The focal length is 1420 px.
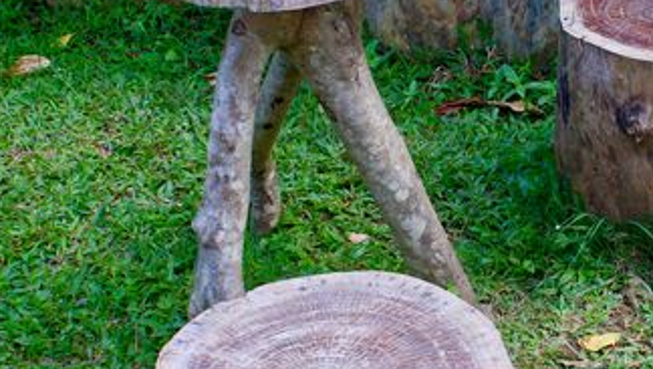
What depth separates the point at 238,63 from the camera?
10.3 ft

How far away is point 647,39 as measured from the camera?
11.5 feet

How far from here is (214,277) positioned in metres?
3.22

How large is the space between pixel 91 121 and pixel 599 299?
174 centimetres

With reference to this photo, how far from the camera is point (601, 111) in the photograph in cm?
354

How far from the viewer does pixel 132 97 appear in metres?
4.53

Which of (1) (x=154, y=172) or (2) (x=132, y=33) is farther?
(2) (x=132, y=33)

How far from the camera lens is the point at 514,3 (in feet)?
14.7

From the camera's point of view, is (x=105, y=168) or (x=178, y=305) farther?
(x=105, y=168)

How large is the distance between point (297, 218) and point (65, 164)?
77cm

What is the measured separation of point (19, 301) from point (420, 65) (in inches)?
63.0

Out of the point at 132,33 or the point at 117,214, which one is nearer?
the point at 117,214

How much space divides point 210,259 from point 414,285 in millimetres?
719

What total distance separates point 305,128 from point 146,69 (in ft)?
2.25

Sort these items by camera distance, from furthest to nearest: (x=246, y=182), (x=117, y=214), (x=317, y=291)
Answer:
(x=117, y=214), (x=246, y=182), (x=317, y=291)

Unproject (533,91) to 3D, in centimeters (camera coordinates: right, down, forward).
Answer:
(64, -29, 437)

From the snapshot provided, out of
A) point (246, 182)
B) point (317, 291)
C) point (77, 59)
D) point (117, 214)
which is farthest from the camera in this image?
point (77, 59)

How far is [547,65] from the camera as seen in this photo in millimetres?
4480

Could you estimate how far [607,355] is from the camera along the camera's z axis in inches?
130

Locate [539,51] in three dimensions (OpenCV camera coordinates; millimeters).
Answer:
(675, -424, 4488)

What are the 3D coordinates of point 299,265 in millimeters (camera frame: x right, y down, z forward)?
(-68, 205, 3623)

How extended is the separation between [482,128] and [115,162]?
1.07 meters

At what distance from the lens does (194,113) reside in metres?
4.41
